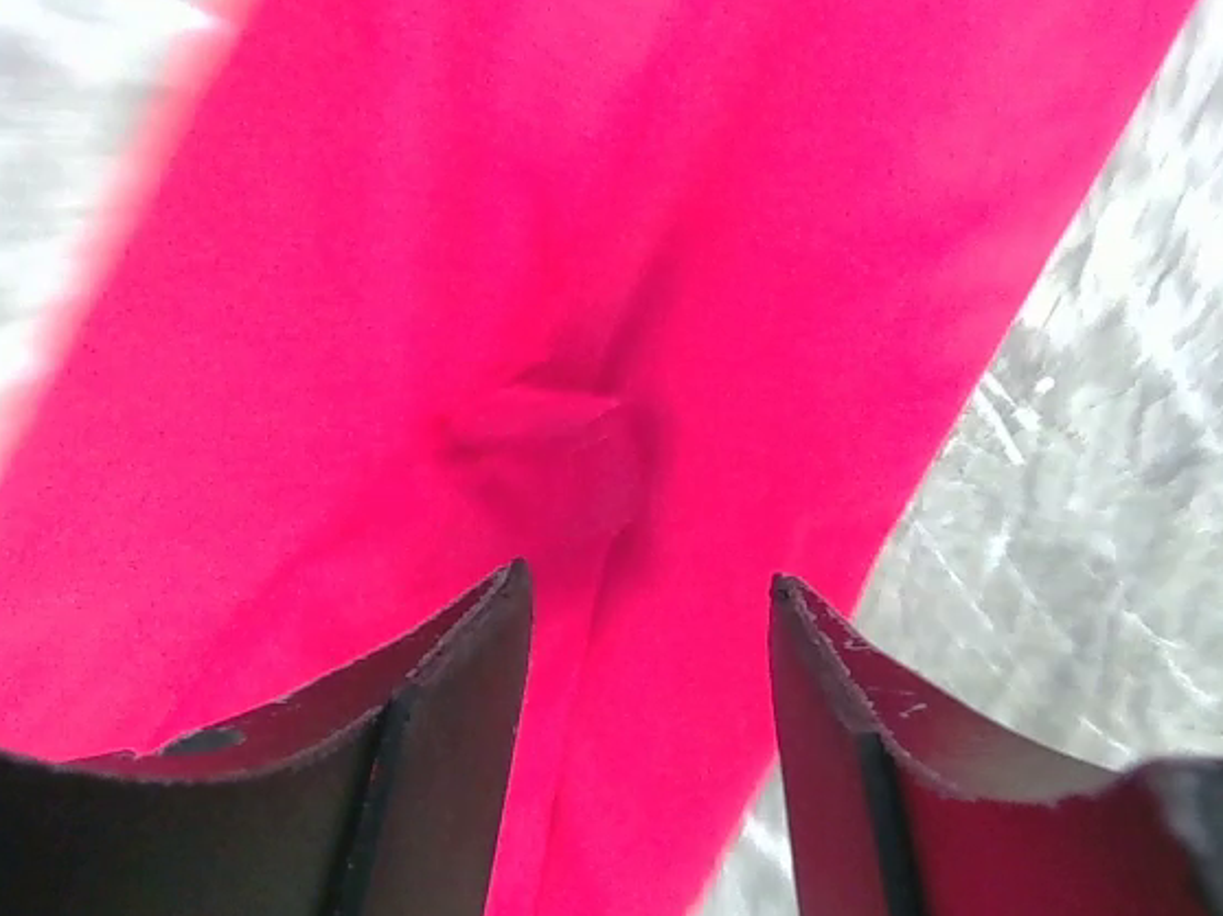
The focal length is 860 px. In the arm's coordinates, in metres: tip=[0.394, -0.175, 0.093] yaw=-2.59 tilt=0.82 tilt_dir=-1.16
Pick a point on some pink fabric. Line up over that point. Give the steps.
Pink fabric: at (614, 270)
Where the gripper would land: (621, 541)
Error right in the image ≈ -0.002 m
Error up in the image ≈ 0.067 m
Image right, in the arm's axes = (cos(yaw), sin(yaw)) = (cos(-2.59), sin(-2.59)) = (-0.852, -0.524)
Image up, in the arm's axes = (-sin(yaw), cos(yaw)) = (0.524, -0.852)
Move = error right × image right + error up × image up = -0.002 × (-0.852, -0.524) + 0.067 × (0.524, -0.852) = (0.037, -0.056) m
Goal = tip + move = (0.394, -0.175) + (0.037, -0.056) = (0.431, -0.231) m
Distance to move = √(0.037² + (-0.056)²) = 0.067 m
Lined up before the move (within 0.02 m)? 0.067 ≥ 0.02, so no
